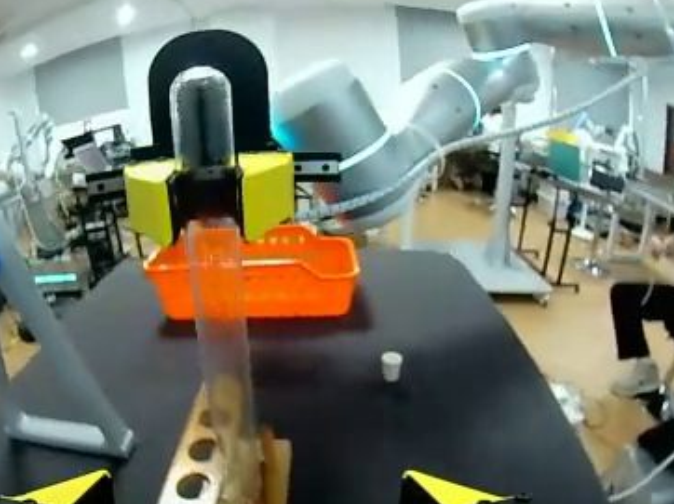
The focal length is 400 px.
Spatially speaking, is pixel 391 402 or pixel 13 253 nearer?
pixel 13 253

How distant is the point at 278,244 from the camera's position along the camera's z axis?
0.64m

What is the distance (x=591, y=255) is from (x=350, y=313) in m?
3.27

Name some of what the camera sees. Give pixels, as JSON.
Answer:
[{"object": "tube", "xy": [218, 317]}]

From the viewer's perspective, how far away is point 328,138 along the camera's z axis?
1.155 feet

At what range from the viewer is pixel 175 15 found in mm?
4219

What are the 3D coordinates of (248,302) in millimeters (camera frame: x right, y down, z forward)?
(-119, 68, 523)

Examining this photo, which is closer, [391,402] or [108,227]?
[391,402]

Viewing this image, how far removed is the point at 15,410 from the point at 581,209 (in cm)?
490.7

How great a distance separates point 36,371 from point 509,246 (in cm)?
258.8

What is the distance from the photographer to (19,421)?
11.51 inches

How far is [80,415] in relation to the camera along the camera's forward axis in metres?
0.34

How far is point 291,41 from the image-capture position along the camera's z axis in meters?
4.72

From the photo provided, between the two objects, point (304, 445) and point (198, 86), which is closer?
point (198, 86)

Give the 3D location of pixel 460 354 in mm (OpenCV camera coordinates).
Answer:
(158, 119, 466)

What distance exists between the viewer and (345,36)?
187.02 inches

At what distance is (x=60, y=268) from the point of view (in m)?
2.17

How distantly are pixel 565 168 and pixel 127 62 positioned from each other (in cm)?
534.1
